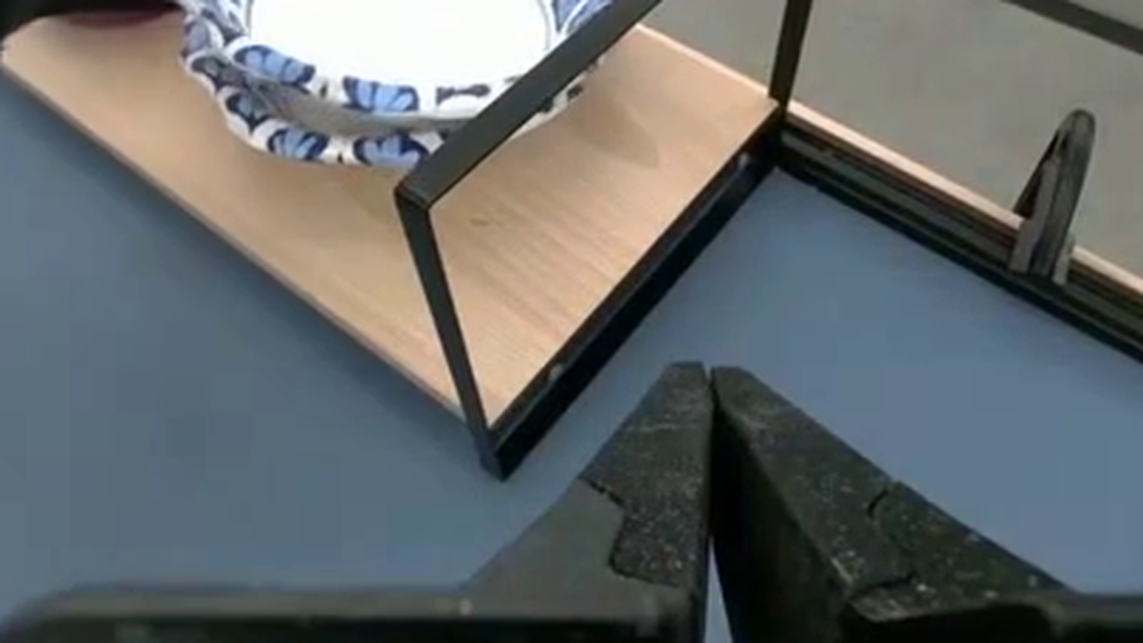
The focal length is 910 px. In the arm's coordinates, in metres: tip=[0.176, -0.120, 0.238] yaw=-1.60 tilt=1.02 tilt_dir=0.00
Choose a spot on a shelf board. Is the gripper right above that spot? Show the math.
Shelf board: pixel (613, 218)
Where the gripper would land: below the picture
Gap right in the picture ≈ -0.025 m
Gap up in the picture ≈ 0.199 m
Picture right, in the arm's axes = (cos(yaw), sin(yaw)) = (cos(-1.60), sin(-1.60)) = (-0.029, -1.000)
Picture up, in the arm's axes = (-sin(yaw), cos(yaw)) = (1.000, -0.029)
Move = gap right * picture right + gap up * picture up = -0.025 * (-0.029, -1.000) + 0.199 * (1.000, -0.029) = (0.200, 0.019) m
Target = tip + move = (0.176, -0.120) + (0.200, 0.019) = (0.376, -0.101) m
Length of the move = sqrt(0.200^2 + 0.019^2) = 0.201 m
Lined up (within 0.02 m)? 0.201 >= 0.02, so no
